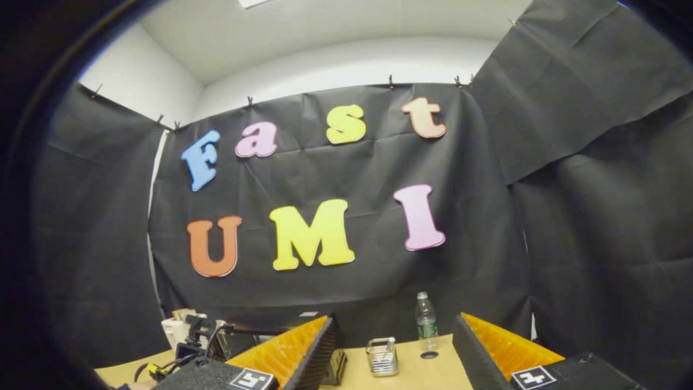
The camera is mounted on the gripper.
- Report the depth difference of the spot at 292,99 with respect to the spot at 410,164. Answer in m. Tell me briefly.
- Close to 0.24 meters.
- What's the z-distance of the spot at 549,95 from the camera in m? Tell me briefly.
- I'd say 0.60 meters.
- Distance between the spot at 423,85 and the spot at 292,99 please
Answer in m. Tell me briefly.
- My estimate is 0.81 meters.
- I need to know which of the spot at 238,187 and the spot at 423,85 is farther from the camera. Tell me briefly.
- Looks like the spot at 423,85.
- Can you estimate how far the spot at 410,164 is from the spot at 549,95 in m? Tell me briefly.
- About 0.75 meters, straight-line.
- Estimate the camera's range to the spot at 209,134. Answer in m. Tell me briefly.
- Somewhere near 1.27 meters.
